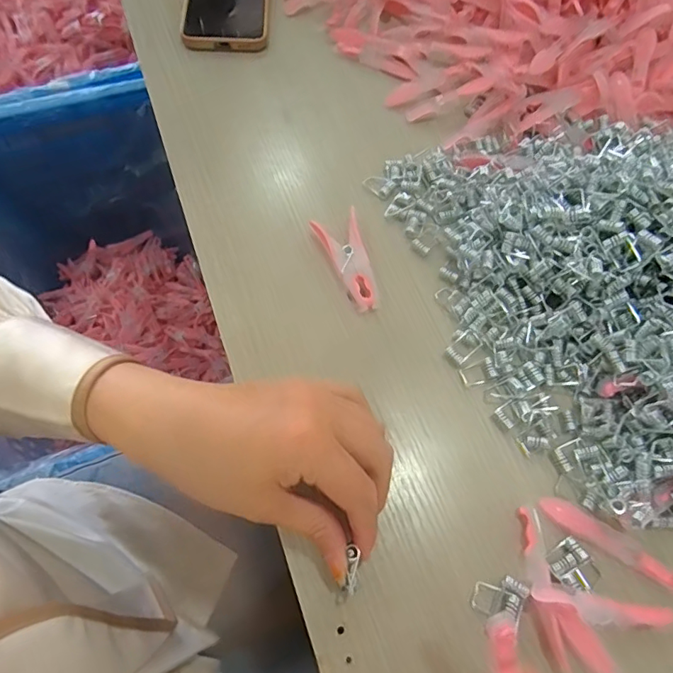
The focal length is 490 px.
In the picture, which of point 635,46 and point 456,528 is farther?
point 635,46

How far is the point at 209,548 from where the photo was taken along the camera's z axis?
429mm

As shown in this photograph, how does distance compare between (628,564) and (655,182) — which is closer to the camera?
(628,564)

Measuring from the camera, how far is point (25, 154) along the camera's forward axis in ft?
2.919

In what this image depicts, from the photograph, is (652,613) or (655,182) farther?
(655,182)

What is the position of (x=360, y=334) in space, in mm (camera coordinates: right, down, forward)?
(16, -2, 324)

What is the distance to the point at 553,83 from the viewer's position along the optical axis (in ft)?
1.328

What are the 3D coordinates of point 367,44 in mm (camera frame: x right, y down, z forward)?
(28, -261, 438)

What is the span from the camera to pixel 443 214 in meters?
0.364

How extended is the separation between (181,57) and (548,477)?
444 millimetres

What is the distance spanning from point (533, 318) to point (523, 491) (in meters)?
0.110

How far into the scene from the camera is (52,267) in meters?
1.041

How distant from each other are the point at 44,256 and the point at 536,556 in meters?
1.082

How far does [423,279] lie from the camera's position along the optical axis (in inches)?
13.54

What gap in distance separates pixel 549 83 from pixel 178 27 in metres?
0.322

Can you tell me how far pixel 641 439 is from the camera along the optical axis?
0.288m

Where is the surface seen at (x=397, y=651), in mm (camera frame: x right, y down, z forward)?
(31, 160, 249)

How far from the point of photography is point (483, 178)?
0.364m

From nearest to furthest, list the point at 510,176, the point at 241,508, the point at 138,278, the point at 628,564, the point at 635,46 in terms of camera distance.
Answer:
the point at 241,508
the point at 628,564
the point at 510,176
the point at 635,46
the point at 138,278

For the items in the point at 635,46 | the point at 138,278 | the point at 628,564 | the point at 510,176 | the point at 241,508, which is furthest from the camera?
the point at 138,278

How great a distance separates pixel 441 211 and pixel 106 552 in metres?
0.368

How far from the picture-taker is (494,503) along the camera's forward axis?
0.285m

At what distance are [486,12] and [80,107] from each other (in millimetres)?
732
